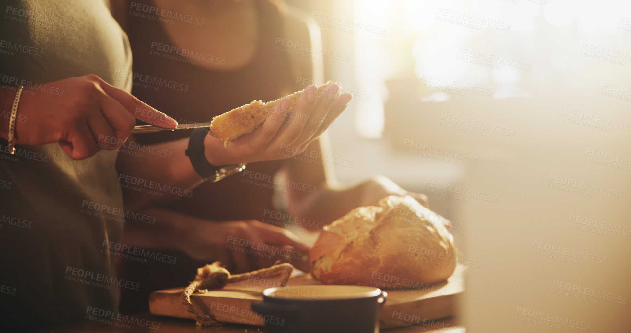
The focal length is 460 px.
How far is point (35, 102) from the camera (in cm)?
46.9
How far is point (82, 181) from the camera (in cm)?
63.6
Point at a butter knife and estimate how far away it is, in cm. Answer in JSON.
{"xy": [160, 129], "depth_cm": 44.7}
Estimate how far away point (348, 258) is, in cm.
54.9
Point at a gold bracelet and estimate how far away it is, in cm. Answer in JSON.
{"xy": [13, 119], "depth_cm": 47.1}
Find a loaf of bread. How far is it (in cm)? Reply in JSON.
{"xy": [385, 247], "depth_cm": 54.1}
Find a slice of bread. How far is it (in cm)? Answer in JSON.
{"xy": [253, 116], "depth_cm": 54.1}
